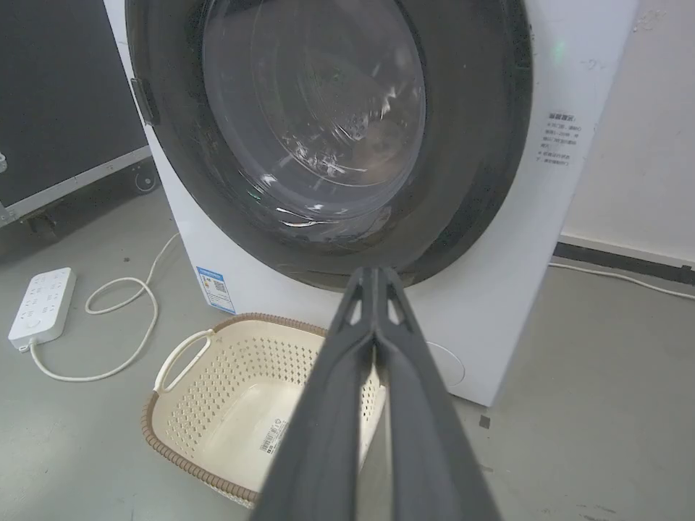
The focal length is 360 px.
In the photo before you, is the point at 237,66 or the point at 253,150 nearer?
the point at 237,66

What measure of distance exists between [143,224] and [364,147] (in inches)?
39.54

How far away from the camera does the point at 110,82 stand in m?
1.081

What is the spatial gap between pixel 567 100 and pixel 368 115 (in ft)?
0.696

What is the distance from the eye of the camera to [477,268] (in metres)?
0.437

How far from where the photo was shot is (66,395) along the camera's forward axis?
67.5cm

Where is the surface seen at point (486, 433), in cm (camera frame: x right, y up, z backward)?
(23.2, -29.1, -58.0)

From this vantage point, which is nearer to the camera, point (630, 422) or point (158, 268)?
point (630, 422)

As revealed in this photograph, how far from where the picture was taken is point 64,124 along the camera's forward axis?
0.997 m

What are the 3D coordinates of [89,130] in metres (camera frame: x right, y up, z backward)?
(-0.770, 0.388, -1.064)

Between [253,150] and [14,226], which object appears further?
[14,226]

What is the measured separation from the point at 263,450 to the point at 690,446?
698mm

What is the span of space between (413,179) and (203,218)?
407 mm

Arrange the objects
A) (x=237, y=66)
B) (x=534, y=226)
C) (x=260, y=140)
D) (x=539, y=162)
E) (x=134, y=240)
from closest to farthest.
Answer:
(x=539, y=162)
(x=534, y=226)
(x=237, y=66)
(x=260, y=140)
(x=134, y=240)

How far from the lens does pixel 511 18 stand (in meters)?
0.251

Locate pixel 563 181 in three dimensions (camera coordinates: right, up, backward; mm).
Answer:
(211, 78, -333)

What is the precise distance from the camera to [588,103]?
0.291 metres

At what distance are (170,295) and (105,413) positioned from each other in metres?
0.308

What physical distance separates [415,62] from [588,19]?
0.477 ft

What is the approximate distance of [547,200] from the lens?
35.0cm

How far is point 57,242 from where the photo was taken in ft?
3.668

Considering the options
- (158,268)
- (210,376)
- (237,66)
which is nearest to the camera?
(237,66)

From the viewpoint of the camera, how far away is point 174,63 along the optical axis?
0.452 meters
